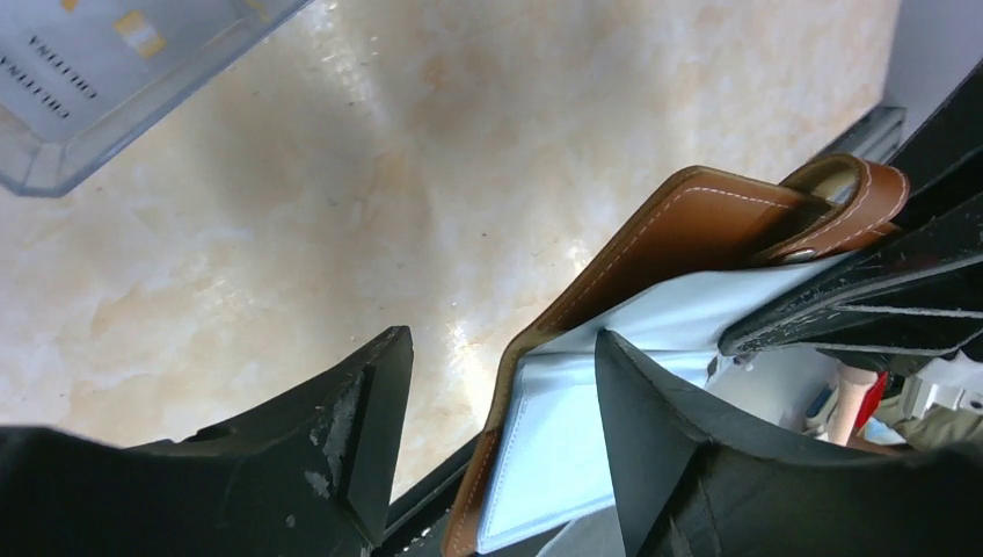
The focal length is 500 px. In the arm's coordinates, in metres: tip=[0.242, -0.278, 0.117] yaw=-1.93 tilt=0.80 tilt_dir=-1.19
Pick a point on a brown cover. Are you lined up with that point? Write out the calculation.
Brown cover: pixel (721, 221)
Going straight down, the gripper lands at: (499, 343)
Offset right in the image ≈ 0.033 m
Offset up in the image ≈ 0.042 m
Image right, in the arm's axes = (cos(yaw), sin(yaw)) = (cos(-1.93), sin(-1.93)) = (-0.352, -0.936)
Image up, in the arm's axes = (-sin(yaw), cos(yaw)) = (0.936, -0.352)
Move = offset right × image right + offset up × image up = 0.033 × (-0.352, -0.936) + 0.042 × (0.936, -0.352) = (0.028, -0.046) m
Goal = tip + move = (0.242, -0.278) + (0.028, -0.046) = (0.270, -0.324) m
Length of the move = √(0.028² + (-0.046)²) = 0.054 m
Lined up (within 0.02 m)? 0.054 ≥ 0.02, so no
